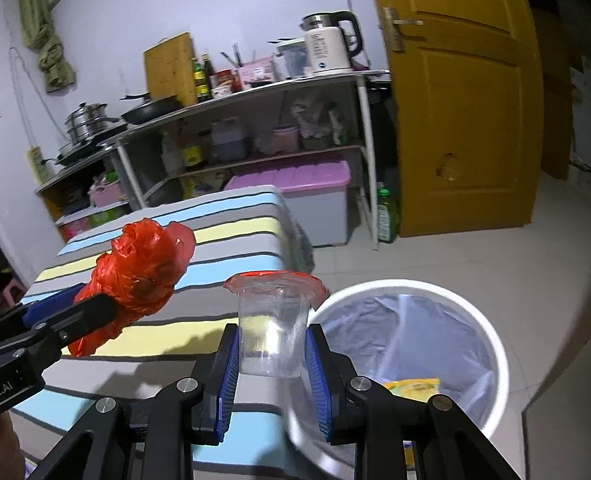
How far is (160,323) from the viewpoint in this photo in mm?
270

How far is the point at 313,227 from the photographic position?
1166 millimetres

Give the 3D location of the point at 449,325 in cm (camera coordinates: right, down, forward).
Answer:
(19.3, 10.0, 28.8)

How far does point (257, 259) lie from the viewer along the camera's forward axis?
34.4 centimetres

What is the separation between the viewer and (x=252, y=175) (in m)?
1.246

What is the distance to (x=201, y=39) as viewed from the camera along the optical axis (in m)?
1.068

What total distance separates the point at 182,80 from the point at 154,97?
0.650 ft

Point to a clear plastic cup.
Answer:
(272, 322)

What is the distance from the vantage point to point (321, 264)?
113.6cm

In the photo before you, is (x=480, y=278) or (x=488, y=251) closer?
(x=480, y=278)

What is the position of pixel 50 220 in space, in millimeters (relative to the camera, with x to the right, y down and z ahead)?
(-1428, -162, 1125)

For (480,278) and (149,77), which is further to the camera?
(149,77)

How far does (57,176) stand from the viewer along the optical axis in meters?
0.993

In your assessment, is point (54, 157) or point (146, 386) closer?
point (146, 386)

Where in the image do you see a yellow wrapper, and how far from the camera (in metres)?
[409, 385], 0.301 metres

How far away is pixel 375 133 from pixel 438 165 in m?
0.320

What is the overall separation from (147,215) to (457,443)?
636 millimetres

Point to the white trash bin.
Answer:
[490, 322]

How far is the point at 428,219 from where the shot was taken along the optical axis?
1125mm

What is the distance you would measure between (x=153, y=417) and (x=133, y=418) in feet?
0.039
